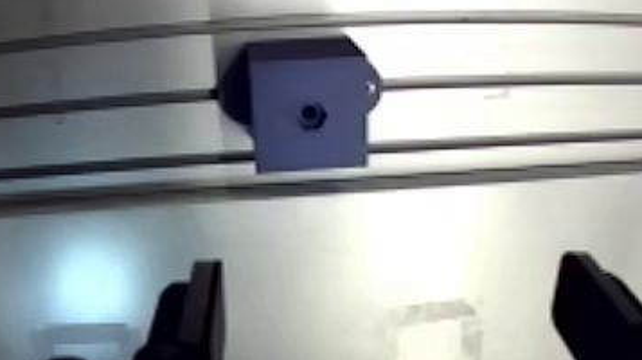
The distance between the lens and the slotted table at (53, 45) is 0.47 metres.
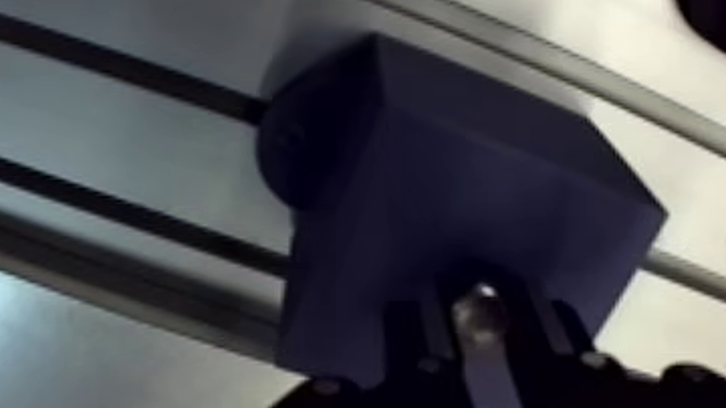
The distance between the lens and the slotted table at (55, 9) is 0.22 metres.
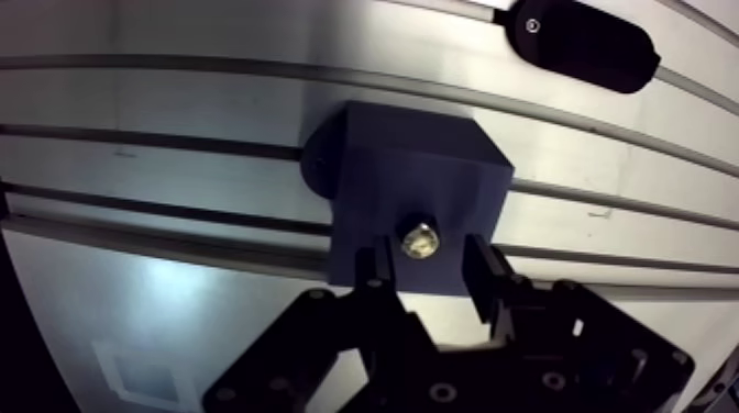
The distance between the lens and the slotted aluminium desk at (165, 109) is 0.23 metres.
